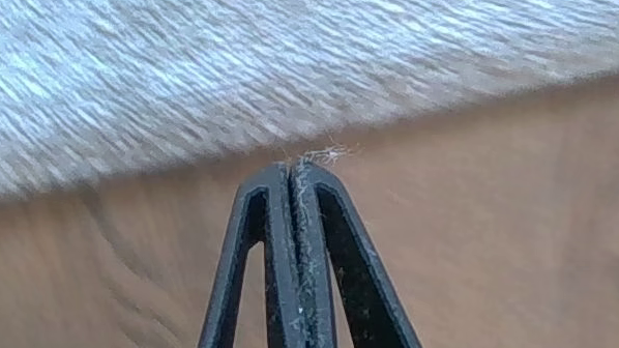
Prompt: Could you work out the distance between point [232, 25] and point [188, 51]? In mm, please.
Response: My estimate is 24 millimeters.

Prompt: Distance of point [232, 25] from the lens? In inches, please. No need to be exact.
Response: I'd estimate 13 inches.

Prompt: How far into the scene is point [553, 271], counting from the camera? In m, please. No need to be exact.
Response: Roughly 0.39 meters.

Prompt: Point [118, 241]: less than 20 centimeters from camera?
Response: No

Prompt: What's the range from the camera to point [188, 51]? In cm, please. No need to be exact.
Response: 32 centimeters.

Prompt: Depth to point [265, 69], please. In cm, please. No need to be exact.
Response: The camera is 33 centimeters from point [265, 69].

